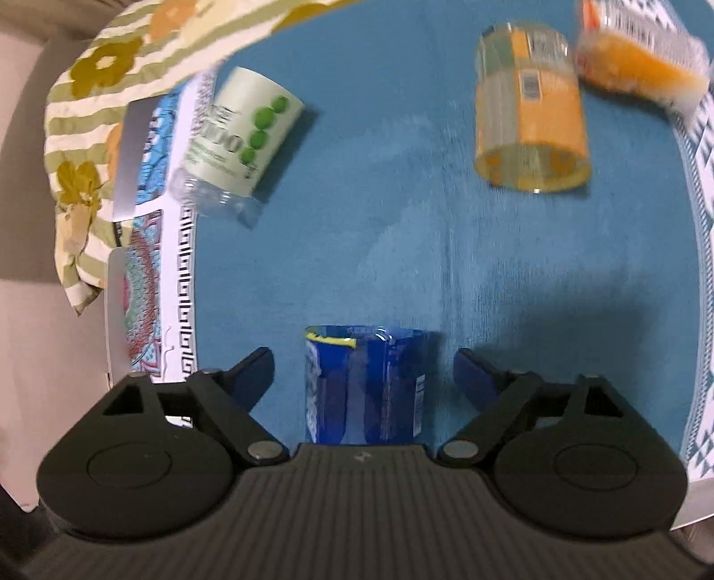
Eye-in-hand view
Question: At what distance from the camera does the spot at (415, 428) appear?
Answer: about 15.6 cm

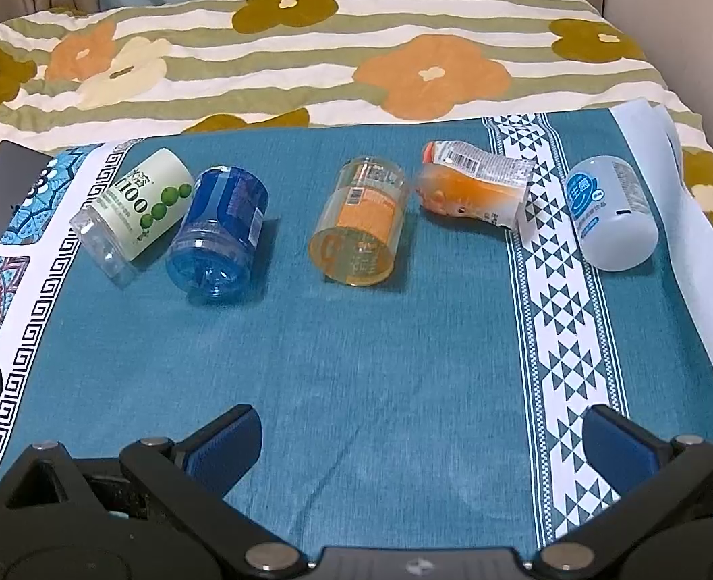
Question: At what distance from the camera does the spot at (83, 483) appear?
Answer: about 7.2 cm

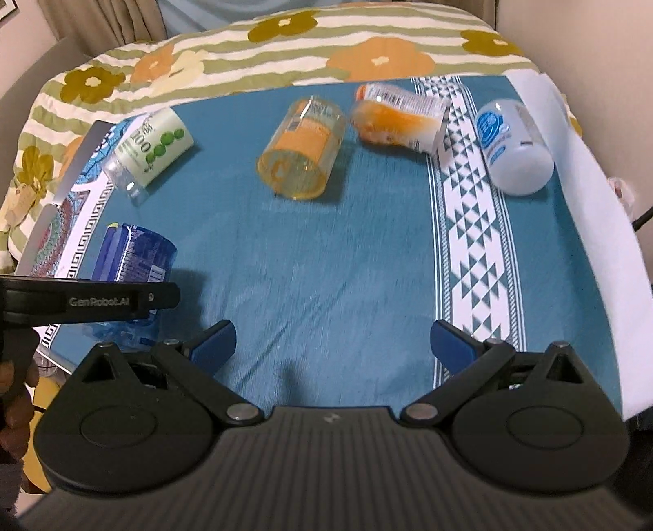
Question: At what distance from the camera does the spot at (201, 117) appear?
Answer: about 36.8 cm

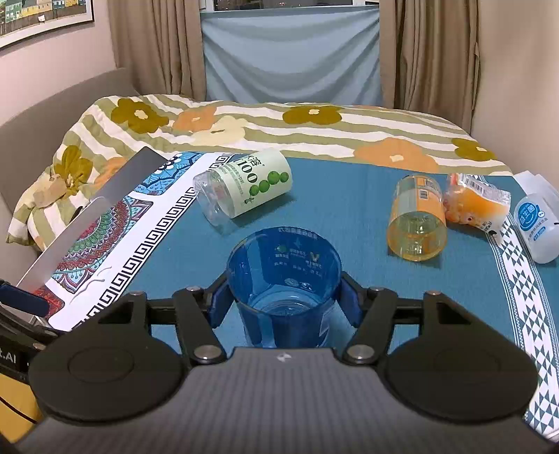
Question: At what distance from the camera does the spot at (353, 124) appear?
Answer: about 98.0 cm

